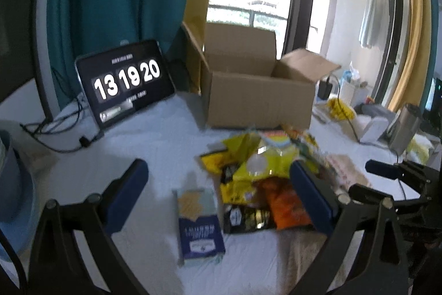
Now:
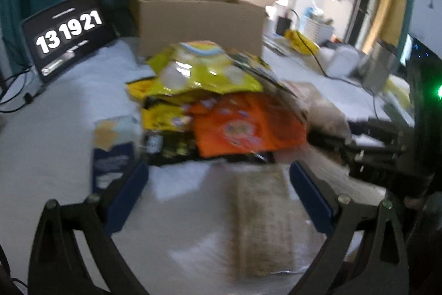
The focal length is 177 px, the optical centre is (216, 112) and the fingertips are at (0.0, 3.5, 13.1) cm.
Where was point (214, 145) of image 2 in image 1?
[284, 220]
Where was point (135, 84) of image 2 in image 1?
[209, 157]
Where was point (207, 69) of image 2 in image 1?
[281, 159]
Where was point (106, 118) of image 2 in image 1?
[187, 189]
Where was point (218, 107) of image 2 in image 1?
[285, 188]
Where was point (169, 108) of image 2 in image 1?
[243, 185]
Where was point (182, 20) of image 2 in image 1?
[247, 95]
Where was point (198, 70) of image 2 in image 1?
[274, 159]
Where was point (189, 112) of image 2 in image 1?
[258, 187]
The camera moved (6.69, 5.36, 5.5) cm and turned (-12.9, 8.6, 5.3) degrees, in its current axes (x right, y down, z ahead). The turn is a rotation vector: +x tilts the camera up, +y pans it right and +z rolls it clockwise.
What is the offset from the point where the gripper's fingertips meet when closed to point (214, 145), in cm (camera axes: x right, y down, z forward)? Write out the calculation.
Match in image 1: (284, 220)
Lens distortion: too large to triangulate
Estimated depth ≈ 15.8 cm
Right of the camera = (x - centre x) × depth / focal length = (214 - 216) × 15.8 / 177 = -0.2 cm
Down from the camera = (y - centre y) × depth / focal length = (145 - 112) × 15.8 / 177 = 2.9 cm
Offset = (right, down, depth) - fingertips = (-0.2, 2.9, 15.8) - (0.0, 3.5, 13.1) = (-0.2, -0.6, 2.7) cm
Between the fingers? no
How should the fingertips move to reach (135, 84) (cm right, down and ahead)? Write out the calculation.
Match in image 1: (209, 157)
Lens distortion: too large to triangulate
Estimated depth ≈ 24.1 cm
Right of the camera ≈ -12.1 cm
Down from the camera ≈ -4.2 cm
Offset = (right, down, depth) - fingertips = (-12.1, -4.2, 24.1) - (0.0, 3.5, 13.1) = (-12.1, -7.7, 11.0) cm
Between the fingers? no
